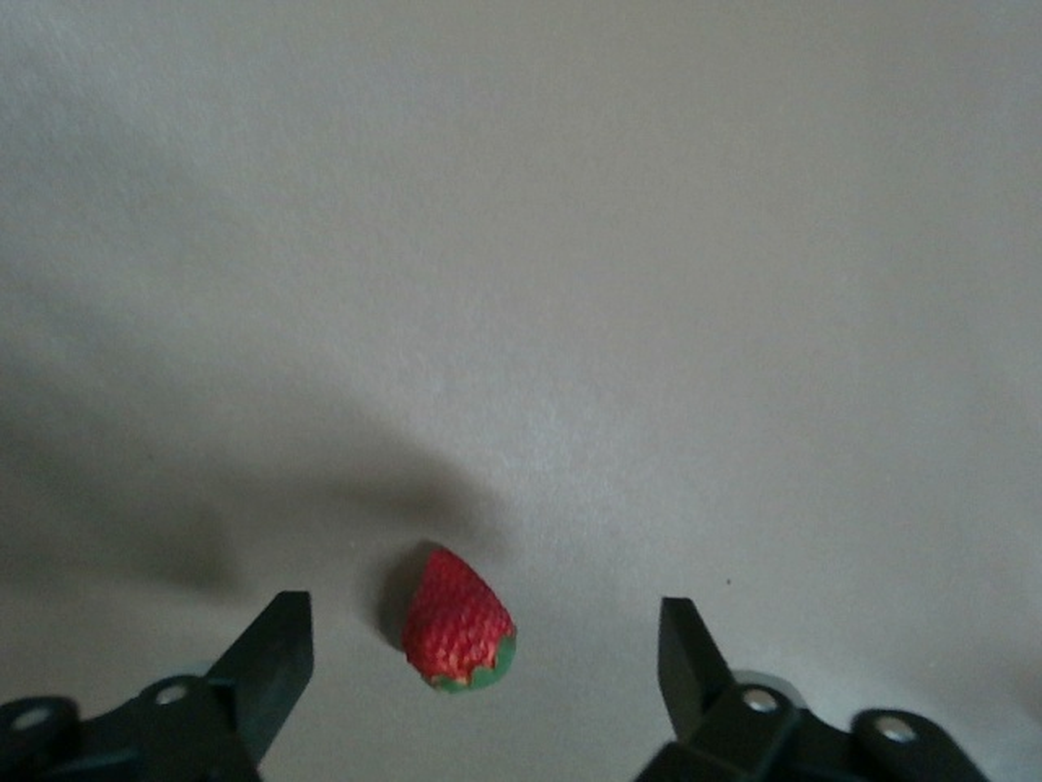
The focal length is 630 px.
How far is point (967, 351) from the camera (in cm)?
26.6
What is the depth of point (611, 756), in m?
0.22
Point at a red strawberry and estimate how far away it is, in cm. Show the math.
Pixel: (458, 628)
Edges: (438, 689), (482, 579)
Size in pixels = √((482 − 438)² + (689 − 579)²) = 118 px
Real size ≈ 3.1 cm
Depth = focal length × real size / size in pixels = 630 × 3.1 / 118 = 16.6 cm
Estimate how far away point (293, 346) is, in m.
0.17
